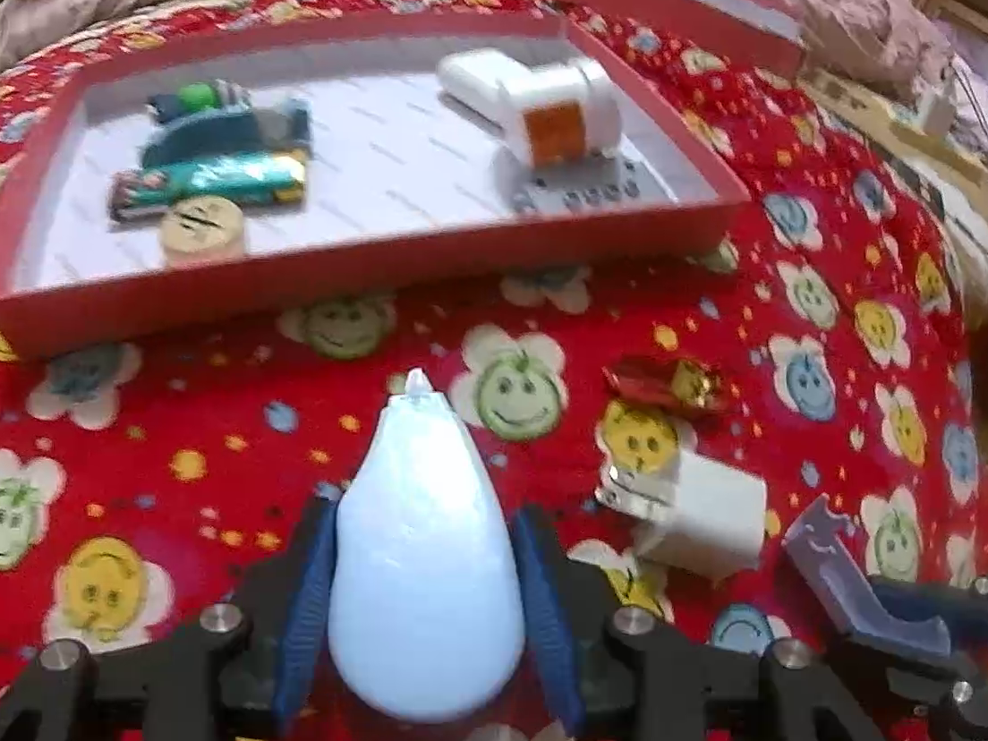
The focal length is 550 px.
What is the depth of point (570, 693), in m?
0.069
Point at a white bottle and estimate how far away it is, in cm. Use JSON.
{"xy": [425, 605], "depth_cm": 10.2}
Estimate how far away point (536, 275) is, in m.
0.190
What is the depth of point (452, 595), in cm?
10.3
